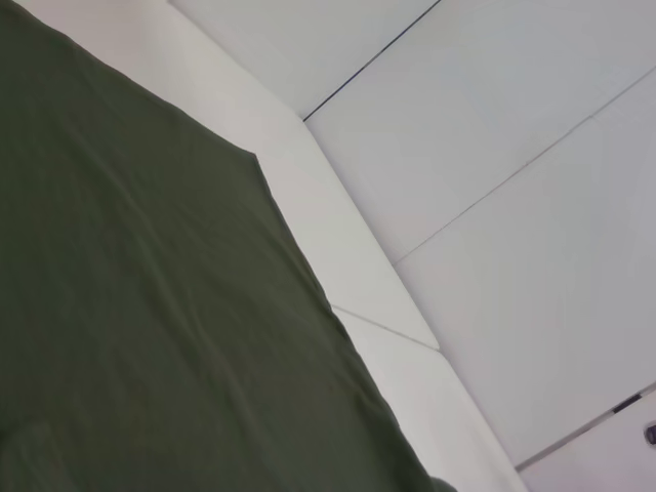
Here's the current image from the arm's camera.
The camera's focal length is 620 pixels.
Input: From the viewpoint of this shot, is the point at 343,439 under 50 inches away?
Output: Yep.
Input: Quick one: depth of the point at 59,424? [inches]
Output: About 11.2 inches.
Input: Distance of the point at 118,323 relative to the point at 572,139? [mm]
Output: About 850 millimetres.
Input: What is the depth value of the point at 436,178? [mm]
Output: About 1105 millimetres.
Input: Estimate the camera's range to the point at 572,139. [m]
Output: About 1.004 metres.
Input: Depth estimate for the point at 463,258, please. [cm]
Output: About 103.9 centimetres.
